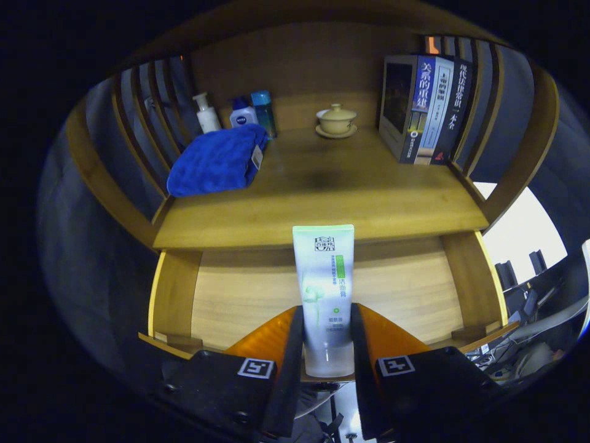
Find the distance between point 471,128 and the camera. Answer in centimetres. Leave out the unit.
20.5
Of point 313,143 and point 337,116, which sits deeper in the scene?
point 313,143
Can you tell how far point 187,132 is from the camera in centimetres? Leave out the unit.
37.1
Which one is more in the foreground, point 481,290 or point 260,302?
point 481,290
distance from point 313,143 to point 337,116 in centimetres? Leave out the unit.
8.9
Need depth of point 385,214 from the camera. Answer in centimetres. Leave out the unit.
25.5
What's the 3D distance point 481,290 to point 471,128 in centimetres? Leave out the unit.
31.5
